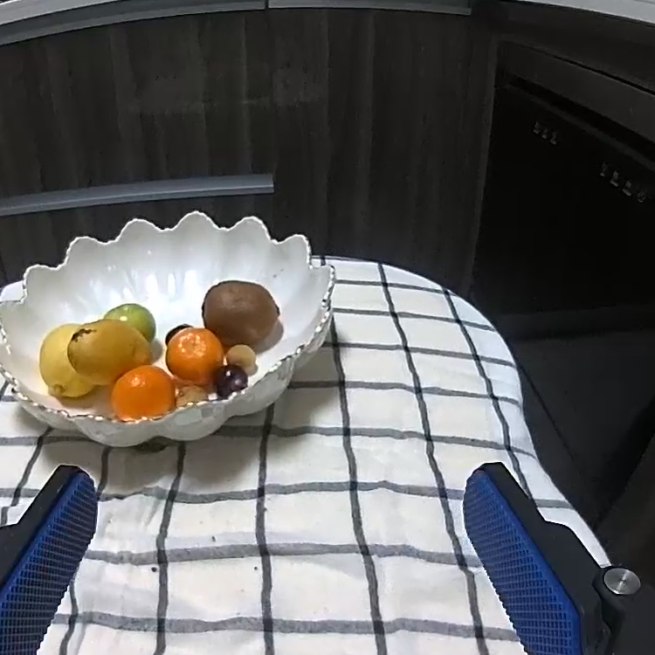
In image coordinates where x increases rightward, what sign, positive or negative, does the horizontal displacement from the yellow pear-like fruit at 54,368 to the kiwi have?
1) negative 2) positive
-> 2) positive
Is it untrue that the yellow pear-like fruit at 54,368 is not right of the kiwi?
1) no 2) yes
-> 1) no
